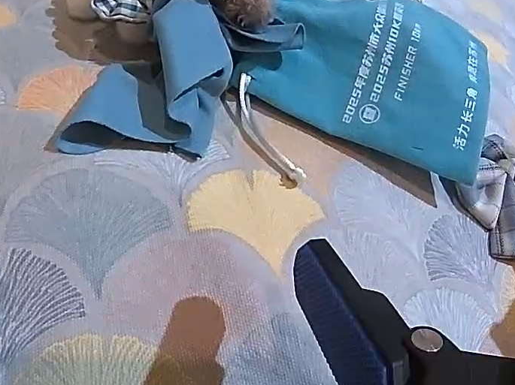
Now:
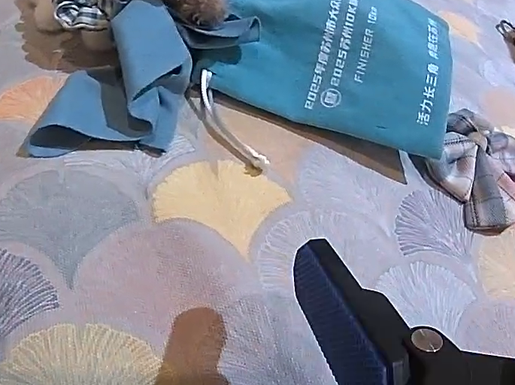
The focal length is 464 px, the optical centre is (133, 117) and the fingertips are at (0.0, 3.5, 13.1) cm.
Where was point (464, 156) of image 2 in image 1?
[493, 183]
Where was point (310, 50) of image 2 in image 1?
[352, 63]
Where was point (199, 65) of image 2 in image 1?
[239, 68]
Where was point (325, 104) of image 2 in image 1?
[363, 120]
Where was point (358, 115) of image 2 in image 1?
[396, 133]
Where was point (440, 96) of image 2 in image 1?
[477, 121]
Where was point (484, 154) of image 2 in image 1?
[512, 183]
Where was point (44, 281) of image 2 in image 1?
[70, 288]
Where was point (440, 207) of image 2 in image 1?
[468, 233]
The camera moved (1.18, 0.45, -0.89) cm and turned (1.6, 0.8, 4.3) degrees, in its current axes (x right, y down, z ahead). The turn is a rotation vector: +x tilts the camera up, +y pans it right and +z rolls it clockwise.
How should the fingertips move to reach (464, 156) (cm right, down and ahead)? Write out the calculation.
Match in image 1: (493, 183)
Lens distortion: too large to triangulate
Depth ≈ 17.7 cm
Right of the camera ≈ 15.5 cm
Down from the camera ≈ 1.8 cm
From the fingertips = (right, down, depth) − fingertips = (15.5, 1.8, 17.7) − (0.0, 3.5, 13.1) = (15.5, -1.7, 4.6) cm
If I closed now, would that point be between the fingertips? no
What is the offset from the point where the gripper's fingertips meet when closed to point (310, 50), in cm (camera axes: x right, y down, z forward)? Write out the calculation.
Match in image 1: (352, 63)
Lens distortion: too large to triangulate
Depth ≈ 20.6 cm
Right of the camera ≈ 8.4 cm
Down from the camera ≈ -3.2 cm
From the fingertips = (right, down, depth) − fingertips = (8.4, -3.2, 20.6) − (0.0, 3.5, 13.1) = (8.4, -6.7, 7.5) cm
If I closed now, would that point be between the fingertips? no
